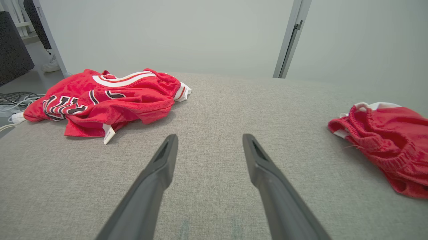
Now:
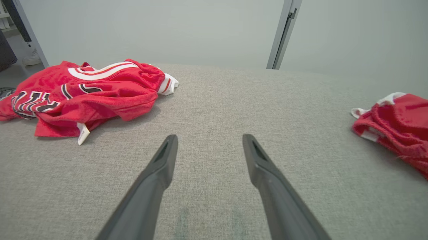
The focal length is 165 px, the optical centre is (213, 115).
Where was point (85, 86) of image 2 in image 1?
[110, 92]
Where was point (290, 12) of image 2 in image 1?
[296, 24]
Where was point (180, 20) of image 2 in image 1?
[191, 32]
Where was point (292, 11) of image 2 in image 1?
[298, 23]
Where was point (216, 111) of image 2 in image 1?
[226, 117]
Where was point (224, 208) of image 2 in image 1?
[235, 202]
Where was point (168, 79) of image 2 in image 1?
[183, 87]
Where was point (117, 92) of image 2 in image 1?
[140, 98]
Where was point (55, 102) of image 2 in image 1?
[83, 105]
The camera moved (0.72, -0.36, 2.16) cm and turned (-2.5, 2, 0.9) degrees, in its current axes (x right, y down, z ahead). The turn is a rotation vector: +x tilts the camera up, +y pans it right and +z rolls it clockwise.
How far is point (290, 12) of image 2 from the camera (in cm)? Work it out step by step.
Match in image 1: (296, 24)
Lens distortion: small
With the camera's turn undone = (296, 24) rotated by (2.5, -2, -0.9) degrees = (289, 15)
Disparity in y = 15 − 12 = 3 px, too small to triangulate
Depth by eye ≈ 54.5 cm
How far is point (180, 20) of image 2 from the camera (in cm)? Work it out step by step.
Match in image 1: (191, 32)
Lens distortion: small
With the camera's turn undone = (191, 32) rotated by (2.5, -2, -0.9) degrees = (183, 23)
Disparity in x = 183 − 180 = 3 px, too small to triangulate
Depth by eye ≈ 53.9 cm
